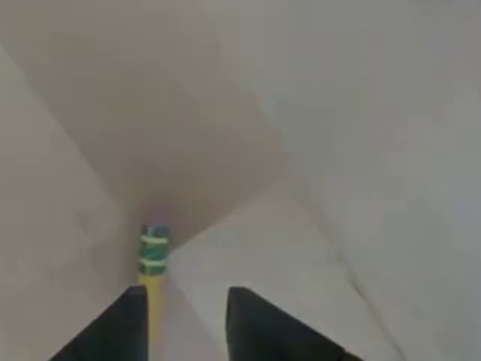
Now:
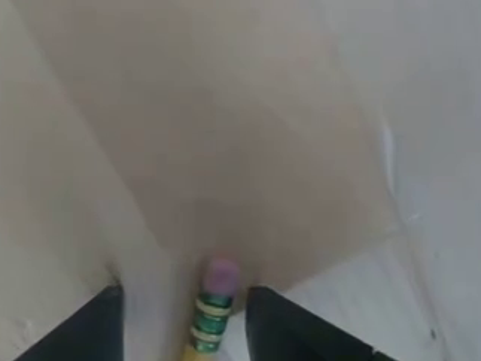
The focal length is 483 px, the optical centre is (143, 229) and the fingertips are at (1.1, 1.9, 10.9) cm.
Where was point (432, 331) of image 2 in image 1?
[337, 256]
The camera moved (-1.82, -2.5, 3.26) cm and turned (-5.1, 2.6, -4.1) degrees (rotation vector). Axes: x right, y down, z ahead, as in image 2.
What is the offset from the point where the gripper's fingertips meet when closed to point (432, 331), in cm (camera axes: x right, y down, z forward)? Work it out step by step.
Same point in image 1: (337, 256)
Lens distortion: small
Without the rotation = (337, 256) rotated by (5.1, -2.6, 4.1) degrees = (311, 226)
Parallax in x = 311 − 432 = -121 px
Pixels from centre = 311 − 143 = 168 px
Depth = (focal length × move right − pixels from centre × move ahead) / parallax = (483 × (-1.82) − 168 × 3.26) / (-121) = (-879.06 − 547.68) / (-121) = -1426.74 / (-121) = 11.8 cm
Right of the camera = (x − centre x) × depth / focal length = (432 − 143) × 11.8 / 483 = 7.1 cm
Down from the camera = (y − centre y) × depth / focal length = (331 − 229) × 11.8 / 483 = 2.5 cm
From the fingertips = (right, down, depth) − fingertips = (7.1, 2.5, 11.8) − (1.1, 1.9, 10.9) = (6.0, 0.6, 0.9) cm
Would closing now pinch that exact spot? no
